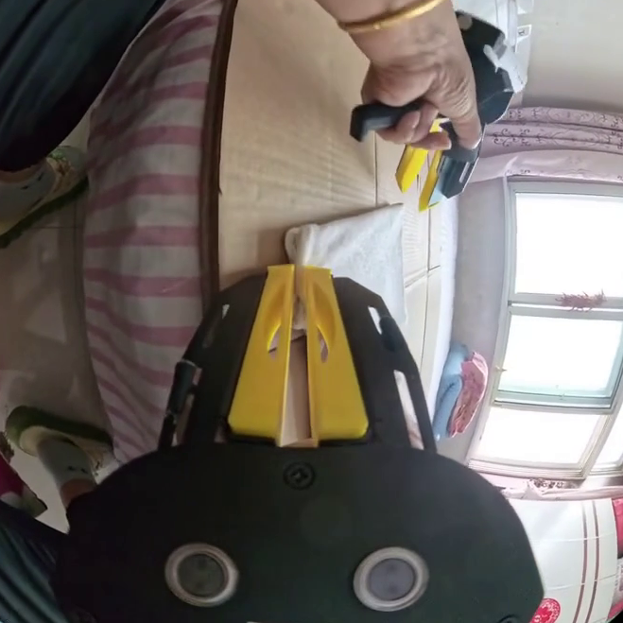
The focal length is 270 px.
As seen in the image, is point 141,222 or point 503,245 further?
point 503,245

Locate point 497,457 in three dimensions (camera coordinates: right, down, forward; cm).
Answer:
(239.9, 197.0, 274.3)

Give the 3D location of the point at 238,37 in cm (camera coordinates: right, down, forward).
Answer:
(-6.6, -24.9, 15.4)

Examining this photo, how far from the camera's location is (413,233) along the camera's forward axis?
28.14 inches

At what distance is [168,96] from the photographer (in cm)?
17.7

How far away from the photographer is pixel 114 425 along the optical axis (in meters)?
0.379

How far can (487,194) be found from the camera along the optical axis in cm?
212.0

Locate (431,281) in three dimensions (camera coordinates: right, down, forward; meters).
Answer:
(0.498, -0.114, 1.036)

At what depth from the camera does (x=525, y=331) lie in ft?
7.897

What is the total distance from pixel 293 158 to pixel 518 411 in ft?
11.987

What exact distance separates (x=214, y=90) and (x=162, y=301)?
20.4cm

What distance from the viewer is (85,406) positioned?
679mm

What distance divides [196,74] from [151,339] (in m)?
0.265

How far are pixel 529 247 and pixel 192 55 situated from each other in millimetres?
3195

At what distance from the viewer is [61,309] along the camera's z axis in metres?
0.605

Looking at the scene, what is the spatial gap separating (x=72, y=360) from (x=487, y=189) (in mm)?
3193

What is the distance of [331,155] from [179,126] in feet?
0.626

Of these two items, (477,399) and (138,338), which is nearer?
(138,338)

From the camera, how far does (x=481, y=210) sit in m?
2.198

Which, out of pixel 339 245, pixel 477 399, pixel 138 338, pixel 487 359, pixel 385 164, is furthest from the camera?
pixel 487 359

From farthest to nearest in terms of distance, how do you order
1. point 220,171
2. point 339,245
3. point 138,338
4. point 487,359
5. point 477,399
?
point 487,359 > point 477,399 > point 339,245 > point 138,338 > point 220,171

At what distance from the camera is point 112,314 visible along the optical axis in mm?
268

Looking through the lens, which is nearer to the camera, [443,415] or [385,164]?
[385,164]
